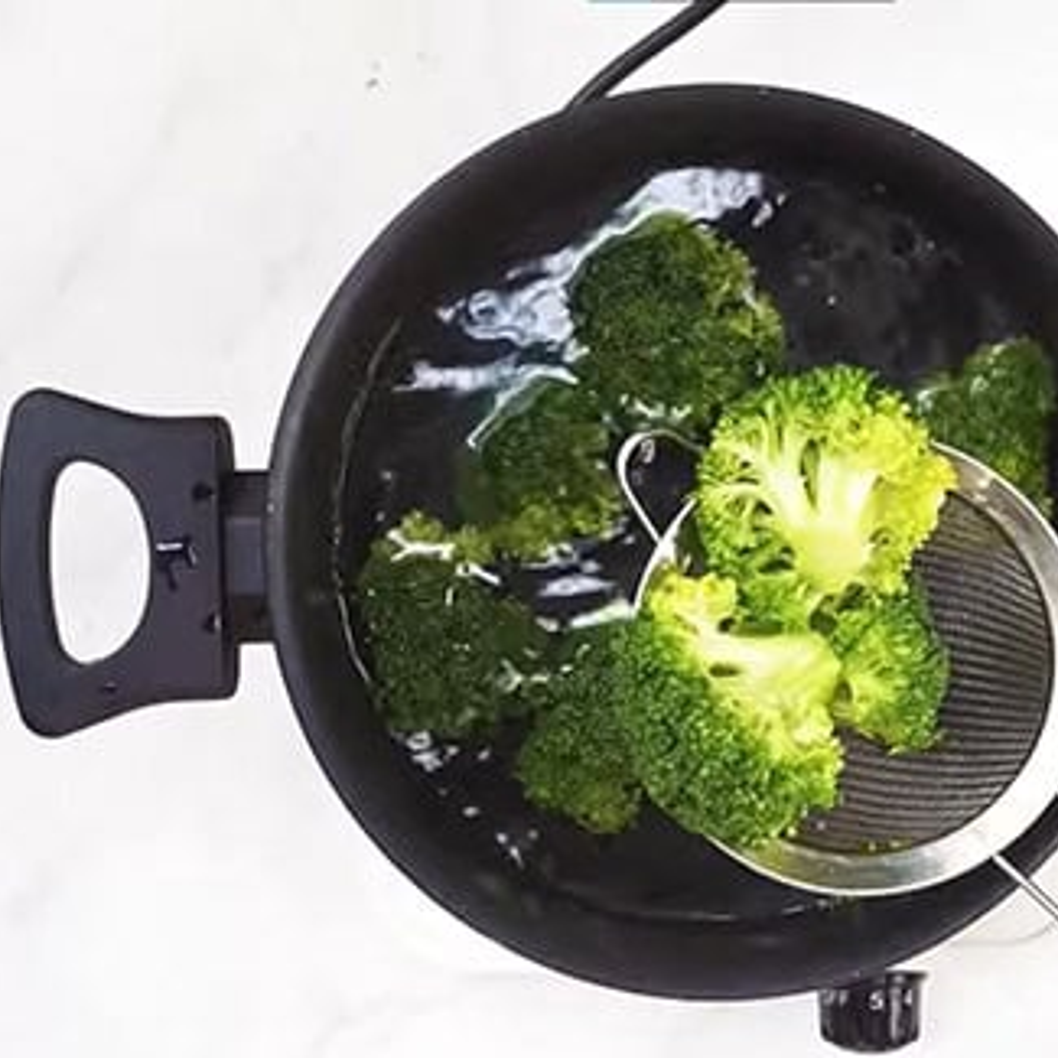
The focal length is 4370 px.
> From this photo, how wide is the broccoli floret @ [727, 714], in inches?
Roughly 2.2 in.
